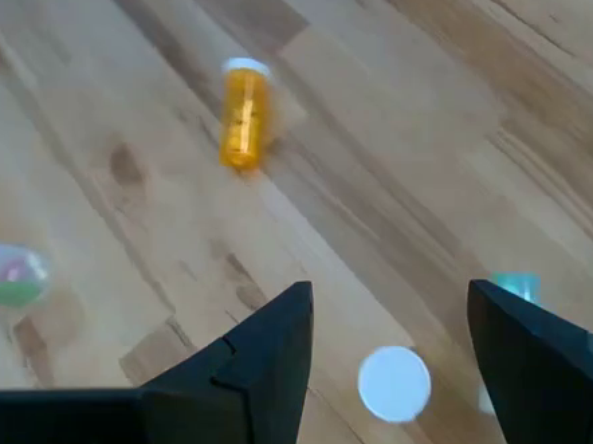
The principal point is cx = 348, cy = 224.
Where would the orange bottle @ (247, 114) be in the camera's coordinate system (x right, y down, z forward)? Give x, y, z in millimeters.
[-65, -65, 258]

